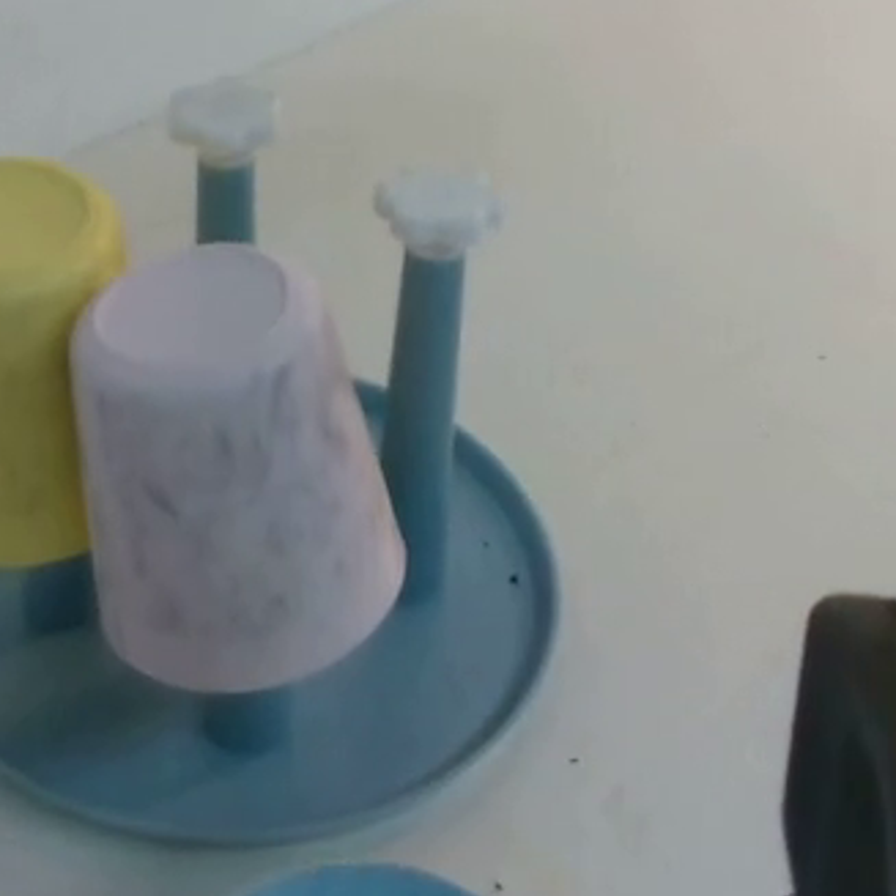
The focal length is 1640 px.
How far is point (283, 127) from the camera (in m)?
0.686
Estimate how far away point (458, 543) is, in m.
0.498
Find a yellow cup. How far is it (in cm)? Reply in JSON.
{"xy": [1, 247], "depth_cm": 38.8}
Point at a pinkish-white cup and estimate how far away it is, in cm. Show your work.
Location: (245, 538)
Edge pixels: (154, 262), (283, 684)
Size in the image = √((283 − 154)² + (684 − 262)²) = 441 px
True size ≈ 10.3 cm
Depth = focal length × true size / size in the image = 1640 × 10.3 / 441 = 38.3 cm
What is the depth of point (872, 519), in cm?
50.5
